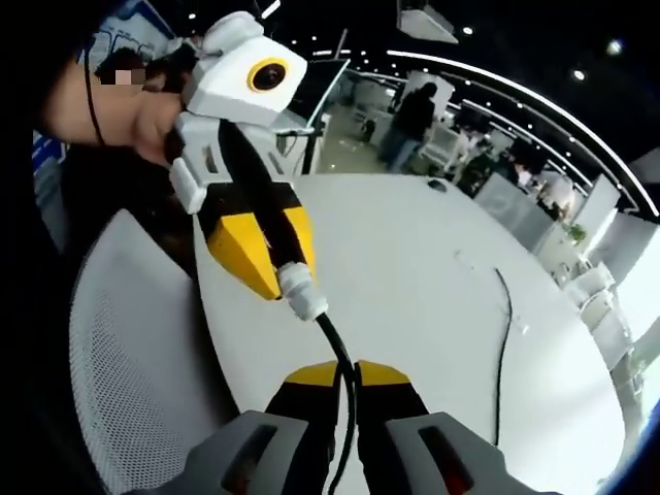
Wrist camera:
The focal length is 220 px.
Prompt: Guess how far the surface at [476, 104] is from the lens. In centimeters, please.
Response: 324.8

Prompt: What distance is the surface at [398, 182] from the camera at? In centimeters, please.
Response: 81.9

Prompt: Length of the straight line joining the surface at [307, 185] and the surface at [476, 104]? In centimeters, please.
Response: 517.6

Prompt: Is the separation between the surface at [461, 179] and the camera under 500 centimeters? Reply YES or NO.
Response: YES

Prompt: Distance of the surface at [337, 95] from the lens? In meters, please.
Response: 3.987

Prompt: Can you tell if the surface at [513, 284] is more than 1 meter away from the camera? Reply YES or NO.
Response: NO

